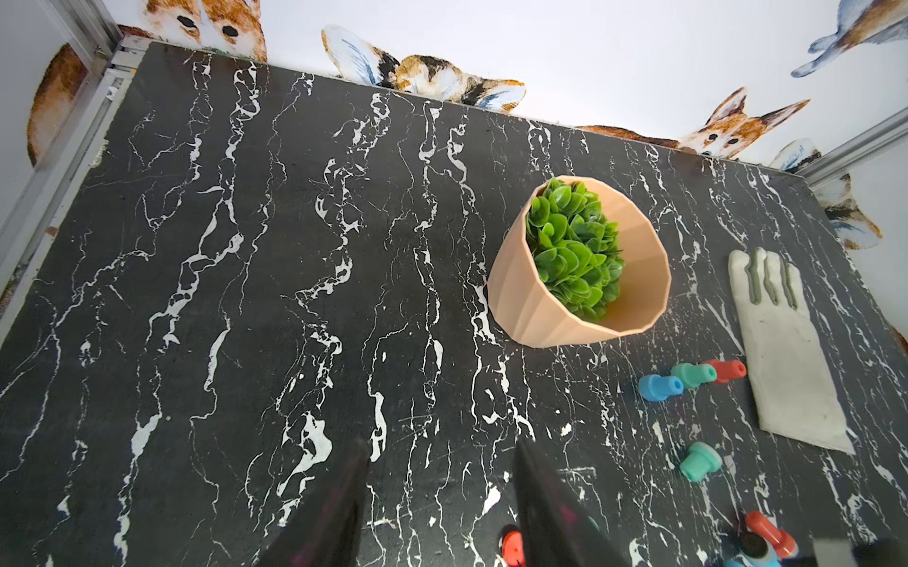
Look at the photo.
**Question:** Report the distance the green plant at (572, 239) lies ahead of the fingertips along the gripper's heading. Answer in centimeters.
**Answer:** Roughly 16.7 cm ahead of the tips.

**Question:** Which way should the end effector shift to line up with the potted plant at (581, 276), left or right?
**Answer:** Confirmed: right.

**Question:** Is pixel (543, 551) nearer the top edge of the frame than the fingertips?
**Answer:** No.

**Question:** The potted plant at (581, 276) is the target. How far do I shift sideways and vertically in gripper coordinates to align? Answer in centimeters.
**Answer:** Go 11.0 cm to the right and 2.6 cm down.

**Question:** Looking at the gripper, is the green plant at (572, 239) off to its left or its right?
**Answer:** It's right for the green plant at (572, 239).

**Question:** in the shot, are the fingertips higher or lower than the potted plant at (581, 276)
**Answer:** The fingertips are lower in the shot.

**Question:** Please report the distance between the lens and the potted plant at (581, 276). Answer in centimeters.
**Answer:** About 25.3 cm.

